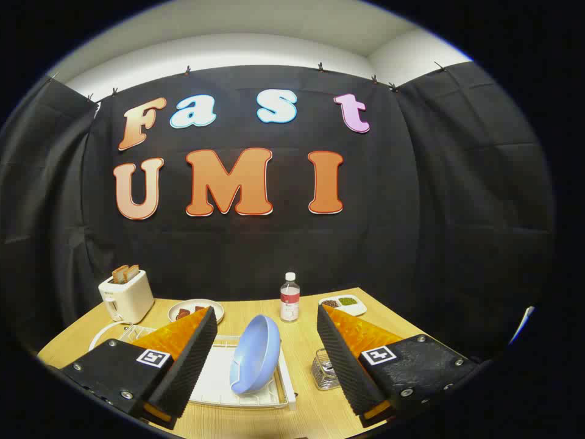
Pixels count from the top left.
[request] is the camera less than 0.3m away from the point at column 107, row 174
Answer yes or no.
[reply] no
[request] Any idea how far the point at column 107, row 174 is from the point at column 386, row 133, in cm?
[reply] ~133.2cm
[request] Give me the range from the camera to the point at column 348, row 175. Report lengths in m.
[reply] ~0.812m
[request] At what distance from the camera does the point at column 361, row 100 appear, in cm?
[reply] ~81.4cm
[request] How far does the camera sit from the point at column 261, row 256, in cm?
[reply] ~75.6cm
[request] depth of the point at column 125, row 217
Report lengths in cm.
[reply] ~62.8cm
